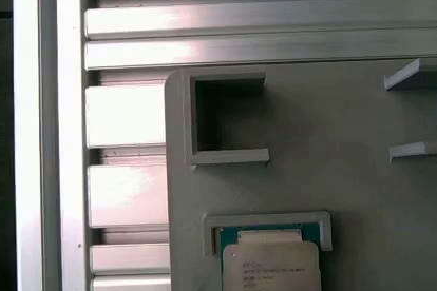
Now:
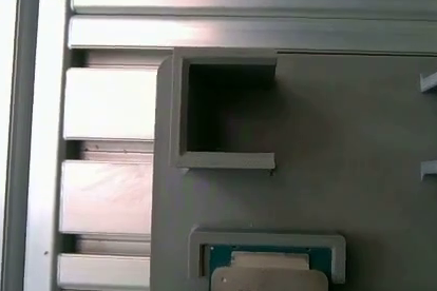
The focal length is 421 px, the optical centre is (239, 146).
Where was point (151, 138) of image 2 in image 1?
[162, 142]
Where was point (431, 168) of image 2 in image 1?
[396, 152]
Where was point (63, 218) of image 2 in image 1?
[92, 215]
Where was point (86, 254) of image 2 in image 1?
[113, 244]
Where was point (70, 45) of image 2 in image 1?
[87, 68]
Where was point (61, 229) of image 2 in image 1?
[91, 224]
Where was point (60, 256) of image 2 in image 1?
[92, 247]
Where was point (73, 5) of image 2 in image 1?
[87, 33]
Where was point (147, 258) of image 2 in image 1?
[166, 244]
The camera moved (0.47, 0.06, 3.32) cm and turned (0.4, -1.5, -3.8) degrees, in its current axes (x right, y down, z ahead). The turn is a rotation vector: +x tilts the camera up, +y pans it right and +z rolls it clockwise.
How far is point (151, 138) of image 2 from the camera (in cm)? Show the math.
Match in image 1: (162, 142)
Lens distortion: small
Without the rotation = (162, 142) rotated by (-0.4, 1.5, 3.8) degrees = (174, 140)
Disparity in x = 174 - 151 = 23 px
Pixels from centre = 174 - 239 = -65 px
Depth = (focal length * move right - pixels from centre * move ahead) / disparity = (421 * 0.47 - (-65) * 3.32) / 23 = (197.87 - (-215.8)) / 23 = 413.67 / 23 = 18.0 cm
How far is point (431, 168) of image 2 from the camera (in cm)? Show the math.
Match in image 1: (396, 152)
Lens distortion: small
Without the rotation = (396, 152) rotated by (-0.4, 1.5, 3.8) degrees = (408, 166)
Disparity in x = 408 - 431 = -23 px
Pixels from centre = 408 - 239 = 169 px
Depth = (focal length * move right - pixels from centre * move ahead) / disparity = (421 * 0.47 - 169 * 3.32) / (-23) = (197.87 - 561.08) / (-23) = -363.21 / (-23) = 15.8 cm
